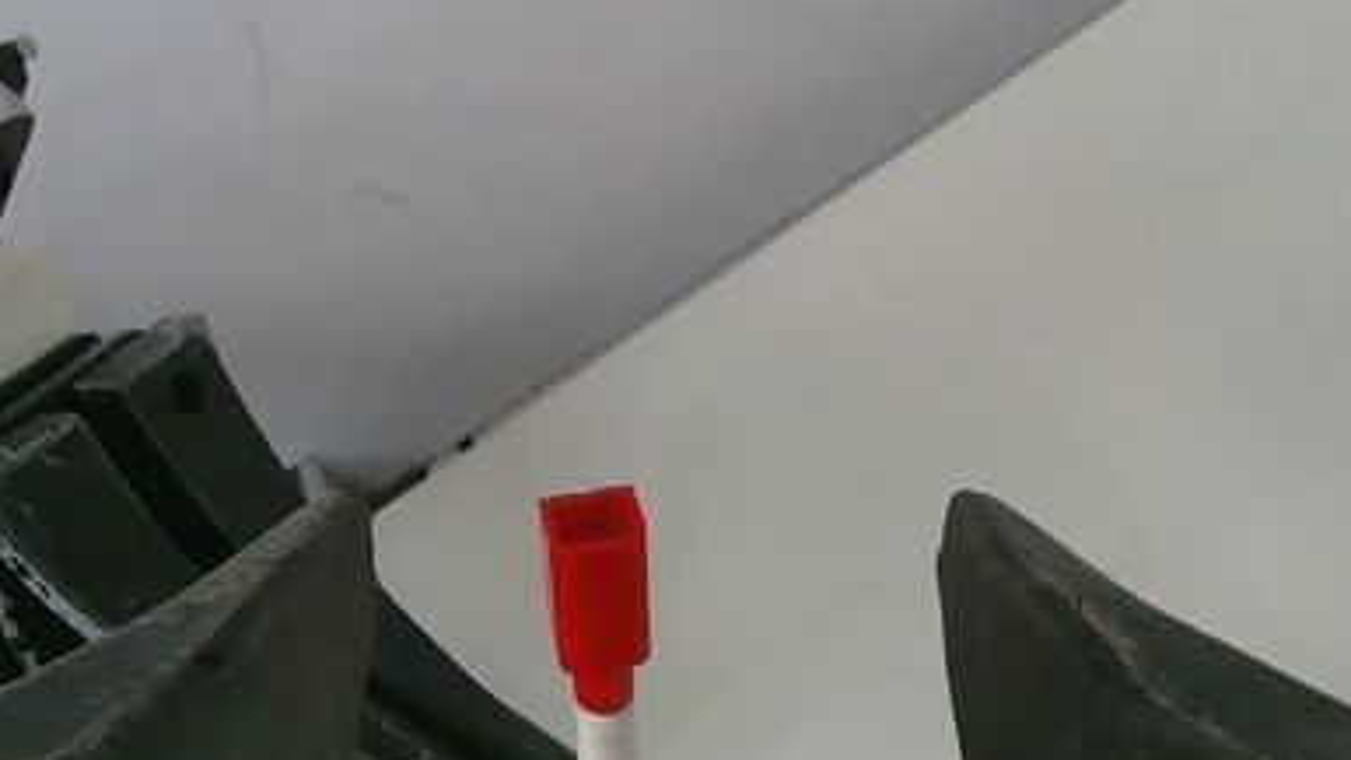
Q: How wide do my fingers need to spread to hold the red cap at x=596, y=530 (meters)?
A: 0.012
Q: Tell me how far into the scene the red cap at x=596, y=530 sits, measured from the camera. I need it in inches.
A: 7.1
